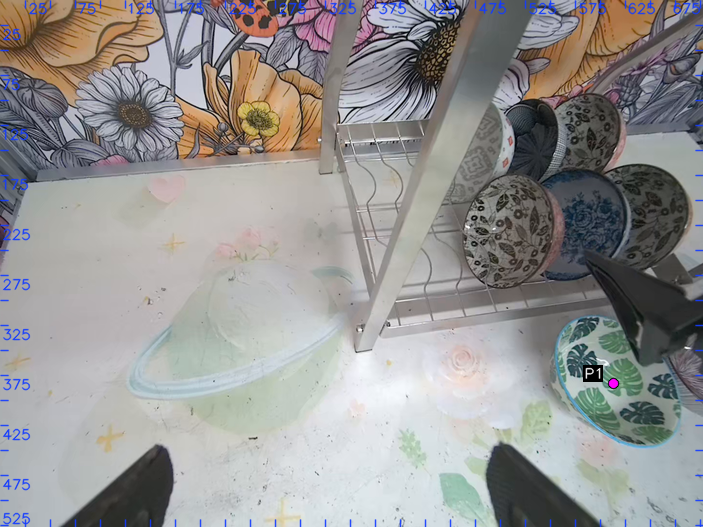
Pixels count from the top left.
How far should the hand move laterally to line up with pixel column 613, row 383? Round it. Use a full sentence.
The lateral offset of pixel column 613, row 383 from the gripper fingertips is 32 cm to the right.
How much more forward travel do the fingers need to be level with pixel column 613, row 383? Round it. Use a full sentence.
The forward offset of pixel column 613, row 383 from the gripper's fingertips along the gripper's axis is 21 cm.
